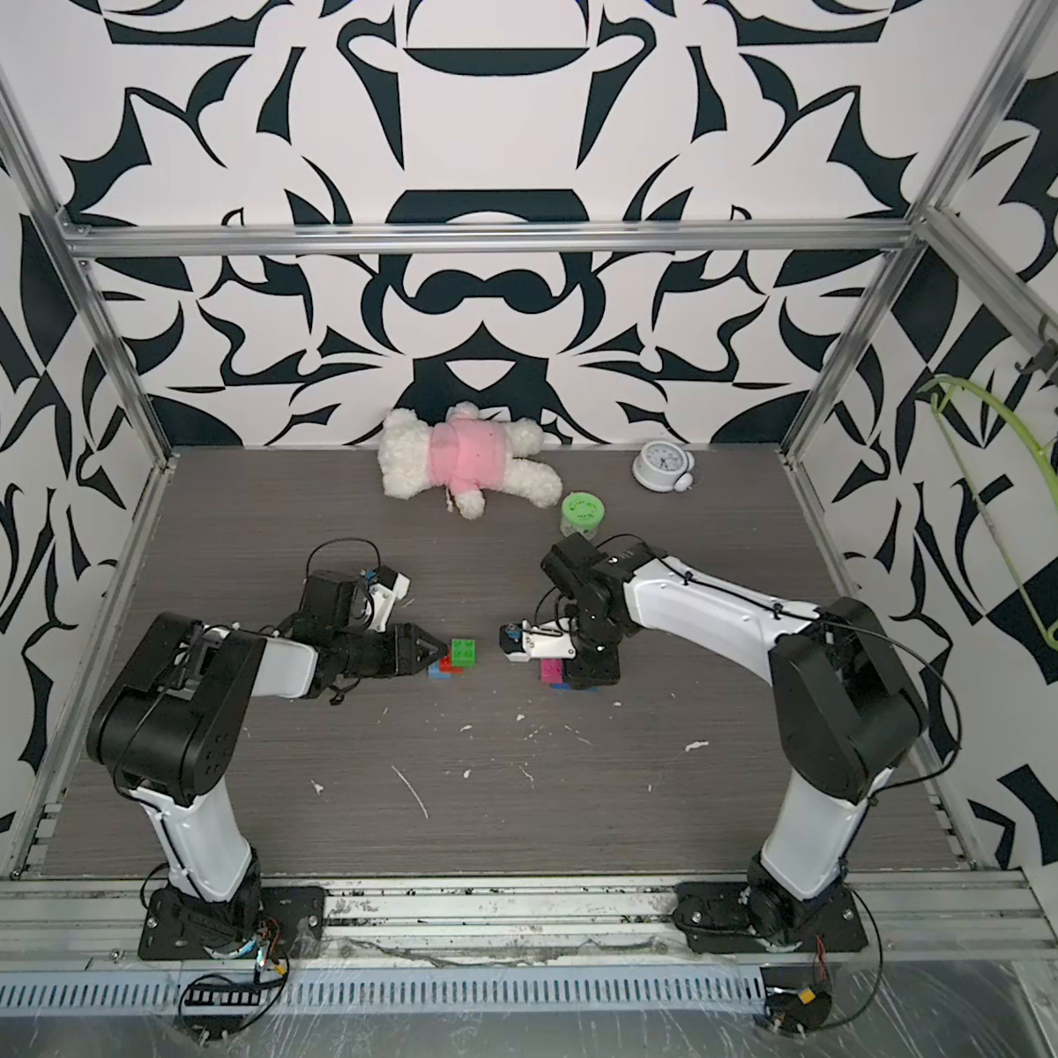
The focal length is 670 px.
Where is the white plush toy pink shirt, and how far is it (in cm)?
(465, 457), 109.8 cm
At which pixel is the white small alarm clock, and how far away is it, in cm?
(664, 465), 116.0 cm
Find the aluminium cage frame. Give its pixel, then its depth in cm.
(969, 962), 73.5 cm
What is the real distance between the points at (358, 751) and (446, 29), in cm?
88.4
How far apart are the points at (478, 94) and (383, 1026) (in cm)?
106.4
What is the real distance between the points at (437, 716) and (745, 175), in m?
0.85
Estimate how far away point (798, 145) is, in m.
0.87
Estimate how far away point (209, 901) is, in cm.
63.7
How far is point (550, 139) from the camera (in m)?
0.86
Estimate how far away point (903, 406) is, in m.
0.99
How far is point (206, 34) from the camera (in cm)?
76.7
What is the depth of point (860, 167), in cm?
89.0
